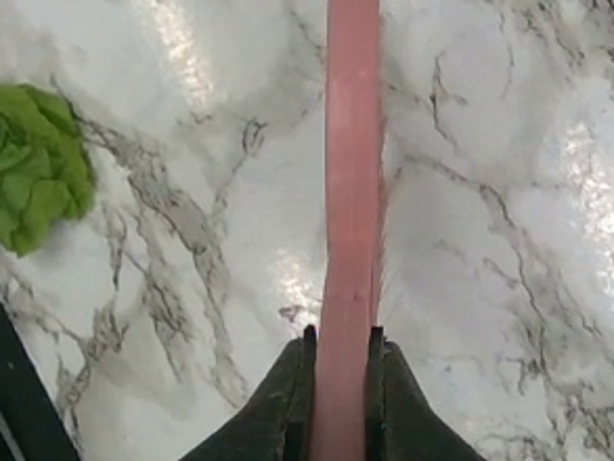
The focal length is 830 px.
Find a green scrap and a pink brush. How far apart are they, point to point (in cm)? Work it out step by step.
Green scrap: at (1, 147), depth ~ 30.3 cm
Pink brush: at (336, 413), depth ~ 12.0 cm
Gap in the image plane ~ 14.7 cm
Depth gap = 30.3 - 12.0 = 18.3 cm
Straight-line distance = sqrt(gap in the image plane**2 + depth gap**2) = sqrt(14.7**2 + 18.3**2) = 23.5 cm
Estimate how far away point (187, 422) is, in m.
0.332
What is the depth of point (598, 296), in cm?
30.7
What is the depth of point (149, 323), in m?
0.326
